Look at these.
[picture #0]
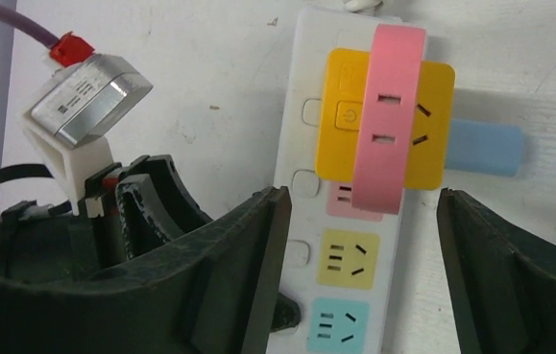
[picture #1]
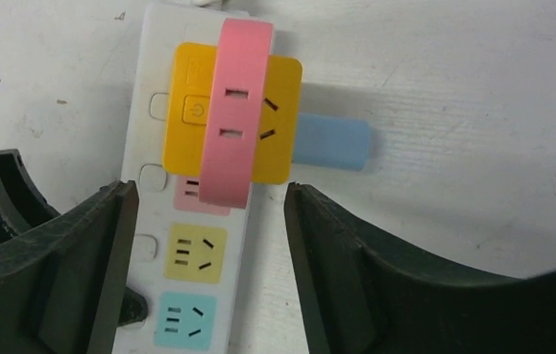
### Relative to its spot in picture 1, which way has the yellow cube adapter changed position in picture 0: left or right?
right

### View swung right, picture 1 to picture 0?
no

